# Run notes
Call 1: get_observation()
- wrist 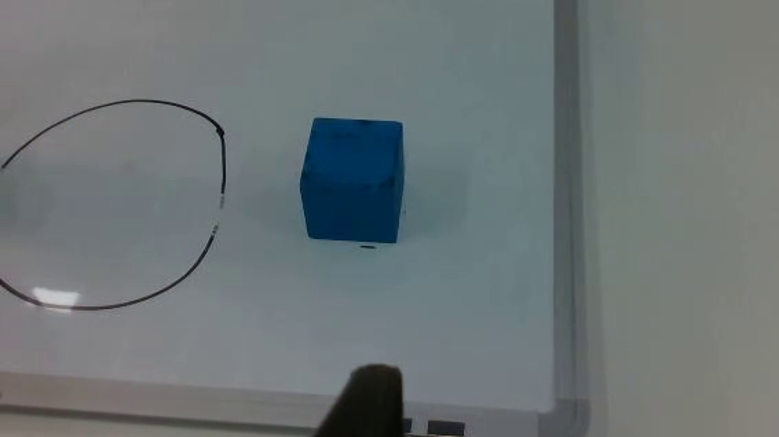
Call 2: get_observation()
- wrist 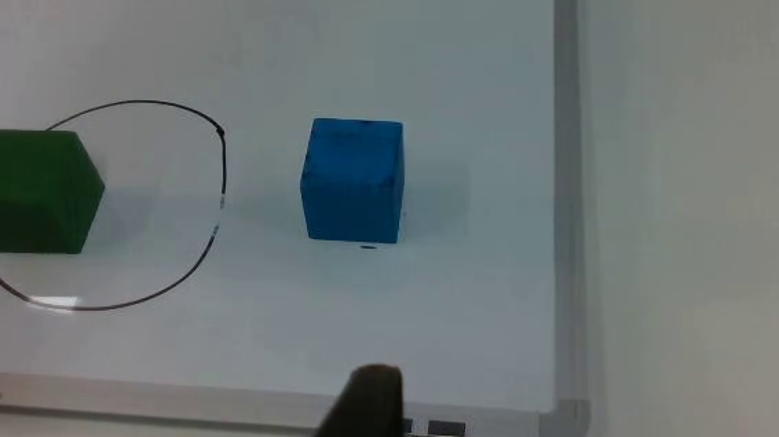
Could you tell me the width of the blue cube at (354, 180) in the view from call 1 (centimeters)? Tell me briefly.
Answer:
Close to 5.4 cm.
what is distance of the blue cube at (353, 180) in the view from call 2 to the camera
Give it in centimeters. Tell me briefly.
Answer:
43.1 cm, roughly.
